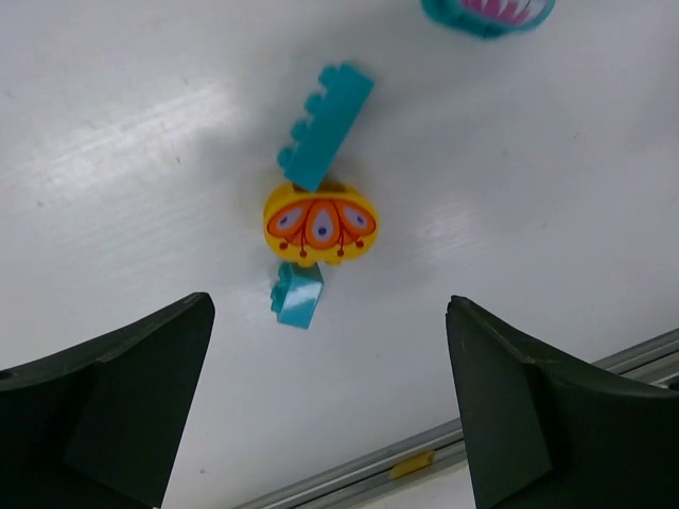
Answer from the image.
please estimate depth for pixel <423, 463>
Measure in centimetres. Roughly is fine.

It's 35 centimetres away.

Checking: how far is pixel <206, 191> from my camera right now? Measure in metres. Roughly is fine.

It's 0.24 metres away.

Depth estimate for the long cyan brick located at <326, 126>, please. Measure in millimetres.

Somewhere near 207 millimetres.

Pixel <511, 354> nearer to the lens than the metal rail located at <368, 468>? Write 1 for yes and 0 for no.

1

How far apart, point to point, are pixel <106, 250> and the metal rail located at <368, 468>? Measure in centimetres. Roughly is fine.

roughly 25 centimetres

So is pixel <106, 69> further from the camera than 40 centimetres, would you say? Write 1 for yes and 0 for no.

0

